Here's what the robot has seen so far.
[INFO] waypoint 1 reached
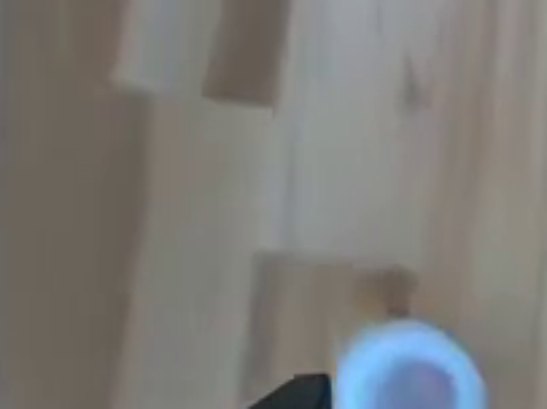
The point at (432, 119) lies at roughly 9.7 in from the camera.
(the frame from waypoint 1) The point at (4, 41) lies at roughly 10.0 in from the camera.
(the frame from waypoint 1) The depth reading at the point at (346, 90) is 9.8 in.
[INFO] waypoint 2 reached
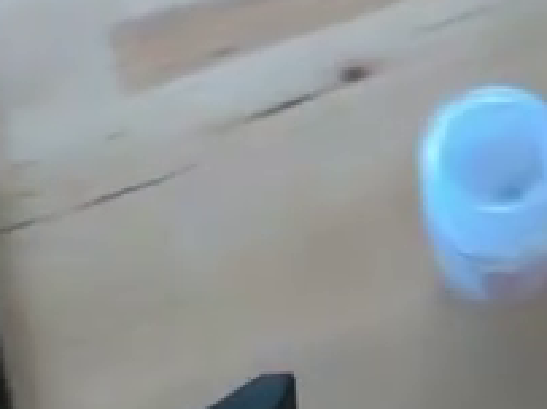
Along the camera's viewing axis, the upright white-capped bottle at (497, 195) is 7.6 in out.
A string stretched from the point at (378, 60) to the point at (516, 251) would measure 3.3 in.
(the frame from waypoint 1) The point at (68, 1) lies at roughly 10.0 in from the camera.
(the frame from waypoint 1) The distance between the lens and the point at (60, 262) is 9.7 in.
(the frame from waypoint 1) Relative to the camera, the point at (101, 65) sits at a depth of 9.9 in.
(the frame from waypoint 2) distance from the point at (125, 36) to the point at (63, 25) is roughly 0.8 in
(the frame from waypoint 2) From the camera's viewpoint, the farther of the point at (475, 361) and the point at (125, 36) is the point at (125, 36).
